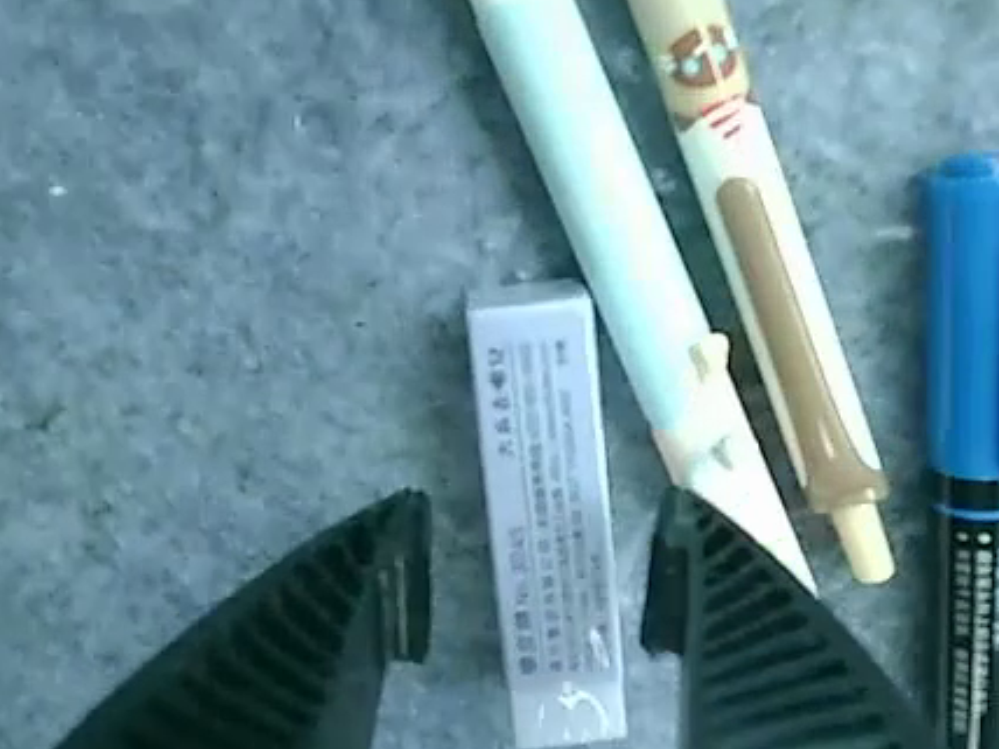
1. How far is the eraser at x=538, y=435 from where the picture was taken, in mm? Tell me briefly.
The depth of the eraser at x=538, y=435 is 132 mm.
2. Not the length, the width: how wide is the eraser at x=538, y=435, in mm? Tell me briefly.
The width across the eraser at x=538, y=435 works out to 15 mm.
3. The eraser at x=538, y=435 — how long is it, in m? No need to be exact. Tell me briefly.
The estimated length of the eraser at x=538, y=435 is 0.06 m.
